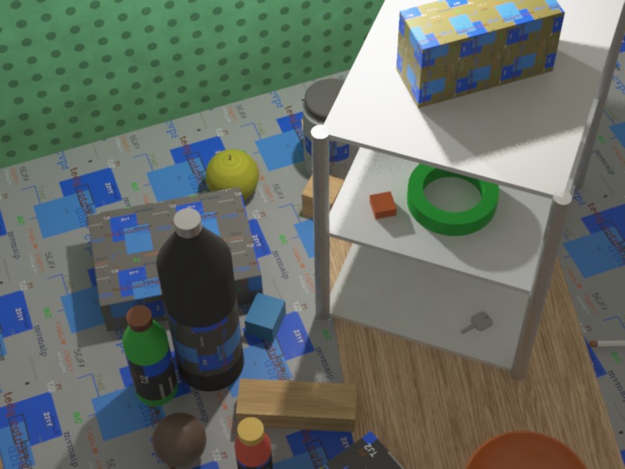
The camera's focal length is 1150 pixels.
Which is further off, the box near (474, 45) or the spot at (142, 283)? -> the spot at (142, 283)
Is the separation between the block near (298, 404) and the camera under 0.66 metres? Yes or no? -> no
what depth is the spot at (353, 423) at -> 1.44 metres
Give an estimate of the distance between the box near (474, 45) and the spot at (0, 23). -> 0.74 metres
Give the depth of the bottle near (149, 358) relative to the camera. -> 1.40 metres
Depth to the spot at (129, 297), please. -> 1.52 metres
